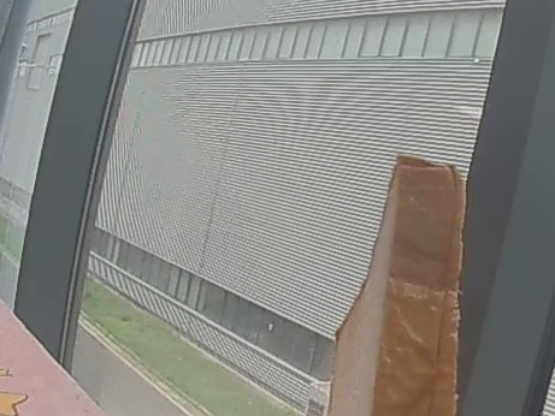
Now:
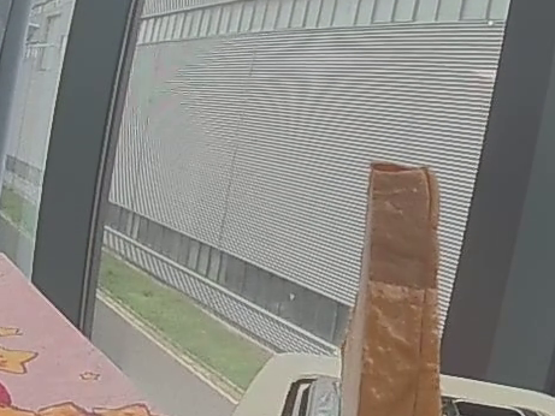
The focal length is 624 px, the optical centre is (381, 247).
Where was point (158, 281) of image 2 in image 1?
[138, 308]
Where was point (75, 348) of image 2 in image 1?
[63, 391]
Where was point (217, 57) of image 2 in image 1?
[208, 87]
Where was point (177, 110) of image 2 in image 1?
[168, 138]
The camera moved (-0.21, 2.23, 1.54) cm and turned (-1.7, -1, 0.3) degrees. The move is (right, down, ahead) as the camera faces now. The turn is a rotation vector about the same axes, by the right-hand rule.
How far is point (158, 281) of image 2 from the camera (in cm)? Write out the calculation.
In image 1: (138, 308)
Lens distortion: too large to triangulate
Estimated depth ≈ 134.2 cm
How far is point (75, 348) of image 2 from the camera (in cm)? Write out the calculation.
In image 1: (63, 391)
Lens distortion: too large to triangulate
Estimated depth ≈ 62.0 cm
